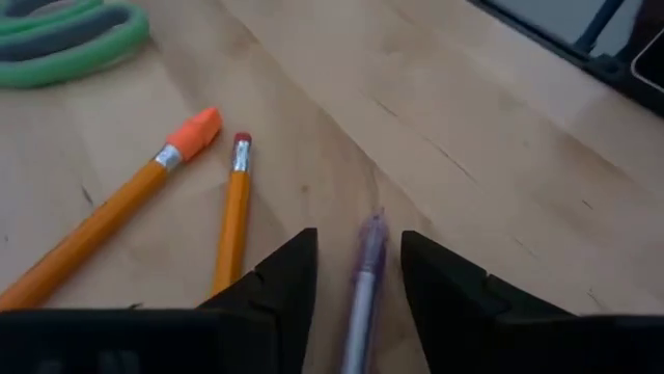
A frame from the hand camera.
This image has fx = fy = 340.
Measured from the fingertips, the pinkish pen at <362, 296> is 1.5 centimeters away.
